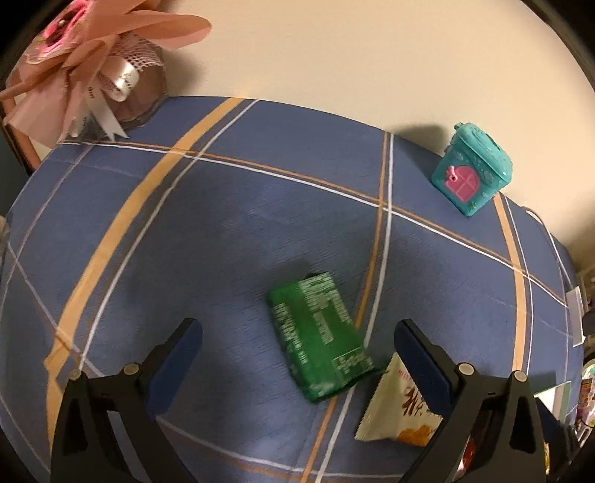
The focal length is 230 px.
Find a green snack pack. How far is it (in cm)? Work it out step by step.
Pixel: (320, 334)
Endpoints: (283, 350), (354, 322)
Size in the image = √((354 − 283)² + (350 − 322)²) = 76 px
Real size ≈ 4.4 cm
Depth = focal length × real size ÷ size in the image = 230 × 4.4 ÷ 76 = 13.3 cm
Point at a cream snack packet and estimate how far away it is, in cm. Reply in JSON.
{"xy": [394, 412], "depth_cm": 10.9}
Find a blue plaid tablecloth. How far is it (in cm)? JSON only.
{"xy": [208, 230], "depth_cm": 17.1}
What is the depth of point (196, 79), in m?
0.26
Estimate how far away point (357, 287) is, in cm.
16.2
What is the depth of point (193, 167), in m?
0.20
